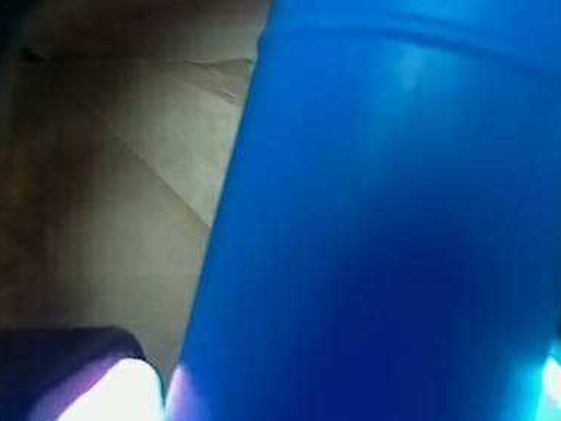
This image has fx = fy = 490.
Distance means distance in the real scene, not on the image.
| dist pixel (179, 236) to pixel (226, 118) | 4.3 centimetres |
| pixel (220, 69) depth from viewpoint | 16.4 centimetres |
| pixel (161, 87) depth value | 16.6 centimetres |
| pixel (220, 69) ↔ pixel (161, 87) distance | 2.1 centimetres |
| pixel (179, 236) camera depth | 17.0 centimetres |
